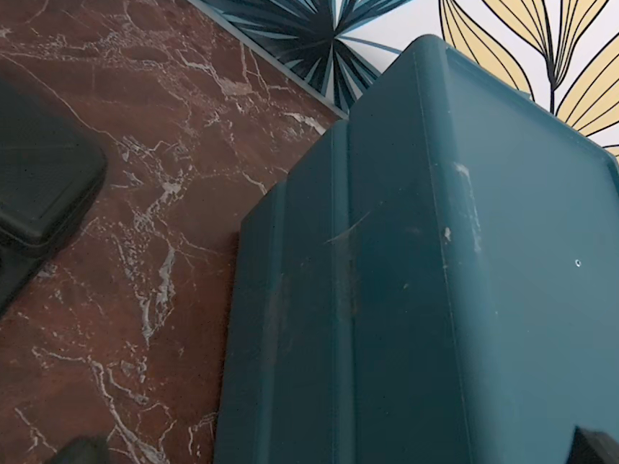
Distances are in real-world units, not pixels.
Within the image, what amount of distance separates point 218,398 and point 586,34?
1.485 feet

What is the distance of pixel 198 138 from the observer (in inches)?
16.60

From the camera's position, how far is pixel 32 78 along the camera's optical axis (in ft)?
1.18

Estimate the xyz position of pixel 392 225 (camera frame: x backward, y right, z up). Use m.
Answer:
(-0.222, 0.039, 0.003)

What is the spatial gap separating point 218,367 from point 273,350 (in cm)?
8.2

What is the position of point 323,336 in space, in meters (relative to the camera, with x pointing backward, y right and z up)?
(-0.246, 0.008, -0.047)

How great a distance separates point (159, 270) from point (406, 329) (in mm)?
218

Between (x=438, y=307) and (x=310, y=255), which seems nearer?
(x=438, y=307)

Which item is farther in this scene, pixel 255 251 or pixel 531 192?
pixel 255 251

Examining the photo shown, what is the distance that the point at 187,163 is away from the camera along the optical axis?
405 mm

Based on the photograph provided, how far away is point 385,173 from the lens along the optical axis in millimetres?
237

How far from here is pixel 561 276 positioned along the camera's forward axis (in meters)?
0.22

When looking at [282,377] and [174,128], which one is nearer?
[282,377]

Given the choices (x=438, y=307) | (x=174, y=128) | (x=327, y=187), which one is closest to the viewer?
(x=438, y=307)

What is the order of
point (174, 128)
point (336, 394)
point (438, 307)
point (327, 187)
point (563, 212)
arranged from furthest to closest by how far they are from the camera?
point (174, 128) → point (327, 187) → point (563, 212) → point (336, 394) → point (438, 307)

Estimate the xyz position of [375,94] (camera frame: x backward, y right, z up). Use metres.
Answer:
(-0.268, 0.038, 0.074)

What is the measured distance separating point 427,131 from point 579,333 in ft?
0.35

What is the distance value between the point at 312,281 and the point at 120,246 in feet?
0.51

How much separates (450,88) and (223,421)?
0.24 meters

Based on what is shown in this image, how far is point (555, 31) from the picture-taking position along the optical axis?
451 millimetres

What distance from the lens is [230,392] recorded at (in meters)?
0.33

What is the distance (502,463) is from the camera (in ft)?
0.50

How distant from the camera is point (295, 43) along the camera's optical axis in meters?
0.53
